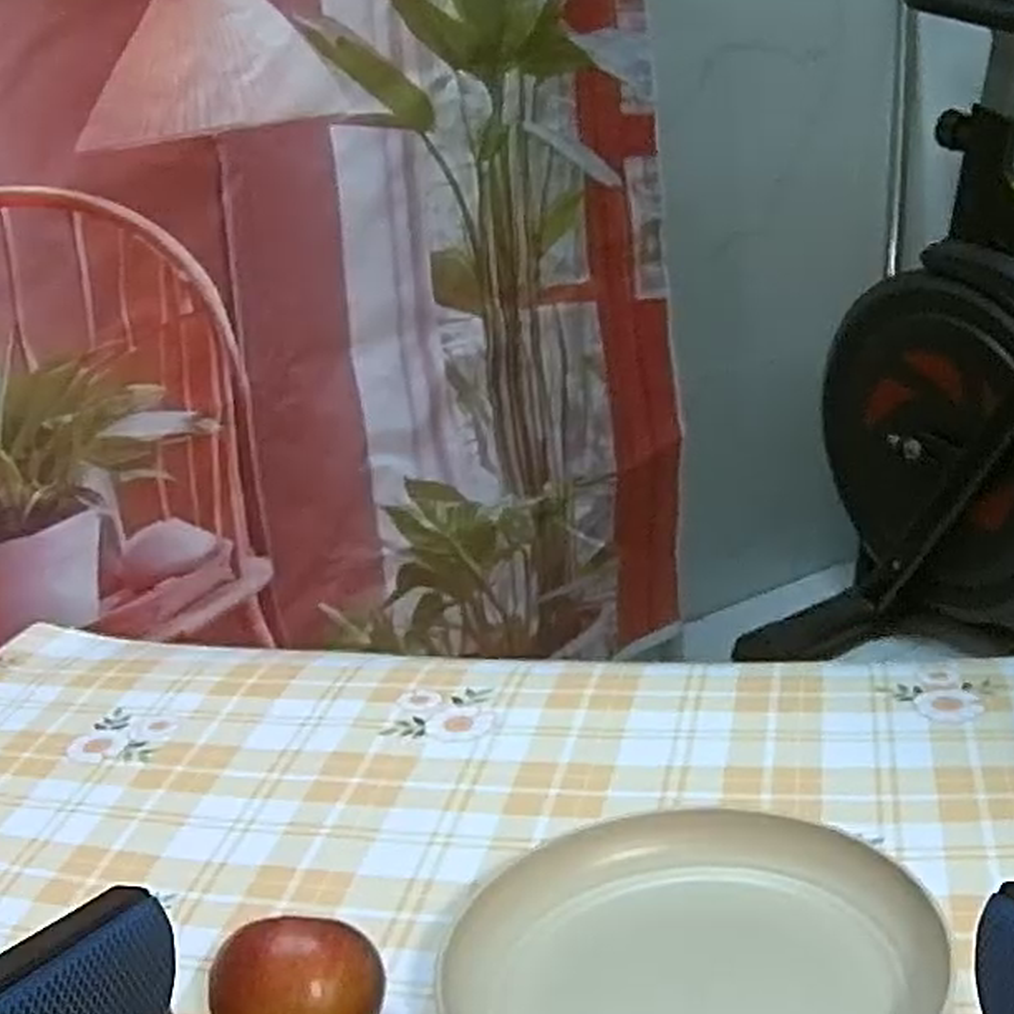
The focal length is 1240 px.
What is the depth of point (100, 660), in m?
0.774
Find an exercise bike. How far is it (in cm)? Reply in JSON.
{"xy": [1013, 438], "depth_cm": 144.8}
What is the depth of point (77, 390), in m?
0.843
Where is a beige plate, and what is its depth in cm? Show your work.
Location: (691, 983)
Edge pixels: (438, 983), (948, 983)
Span in pixels = 948 - 438 = 510 px
True span ≈ 19.2 cm
Distance = focal length · true span / span in pixels = 1240 · 19.2 / 510 = 46.7 cm
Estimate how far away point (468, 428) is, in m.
1.123
